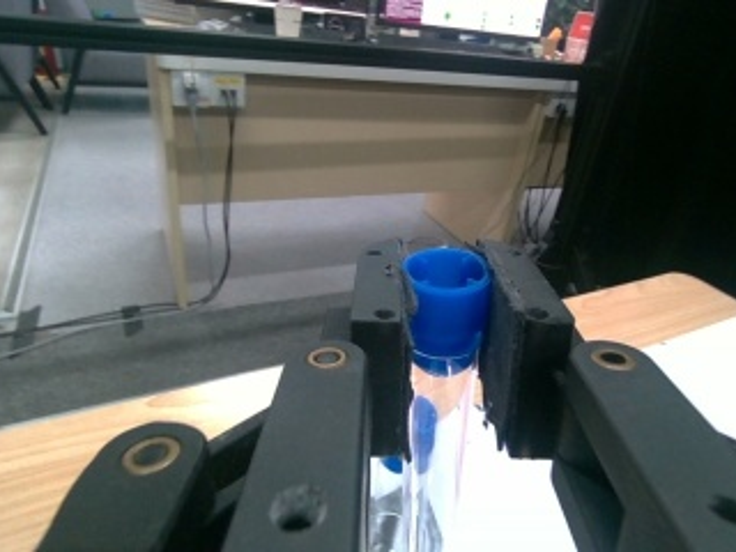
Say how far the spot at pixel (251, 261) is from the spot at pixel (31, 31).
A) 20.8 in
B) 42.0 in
B

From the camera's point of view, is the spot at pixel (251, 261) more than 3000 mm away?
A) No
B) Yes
A

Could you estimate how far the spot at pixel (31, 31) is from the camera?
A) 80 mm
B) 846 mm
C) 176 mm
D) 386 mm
B

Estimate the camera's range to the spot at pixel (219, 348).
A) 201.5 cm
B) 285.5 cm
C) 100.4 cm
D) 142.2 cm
D

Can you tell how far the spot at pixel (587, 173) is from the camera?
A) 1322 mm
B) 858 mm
A

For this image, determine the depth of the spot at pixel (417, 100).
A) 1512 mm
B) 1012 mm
A

